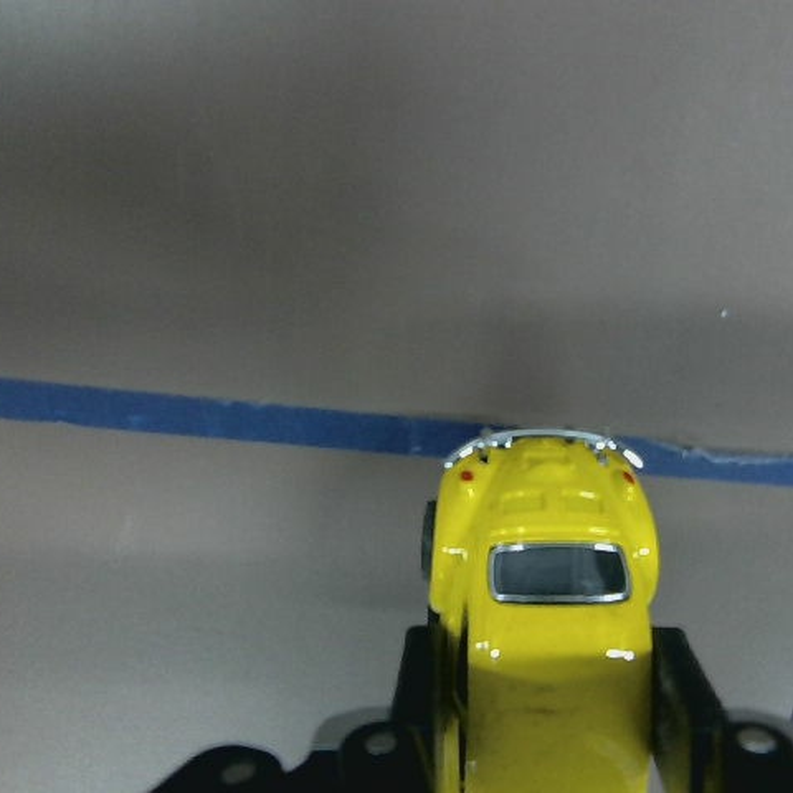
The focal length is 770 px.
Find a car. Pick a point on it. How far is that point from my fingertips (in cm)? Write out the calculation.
Where the fingertips would meet: at (541, 674), depth ≈ 16.0 cm
Car: at (537, 529), depth ≈ 14.1 cm
Forward = object depth − fingertip depth = 14.1 − 16.0 = -1.9 cm
Right of the fingertips ≈ -0.2 cm
Down from the fingertips ≈ -3.4 cm
Straight-line distance = √(forward² + right² + down²) = √((-1.9)² + (-0.2)² + (-3.4)²) = 3.9 cm
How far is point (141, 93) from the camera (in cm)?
16.0
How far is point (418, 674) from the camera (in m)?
0.129
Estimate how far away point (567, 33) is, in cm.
16.0
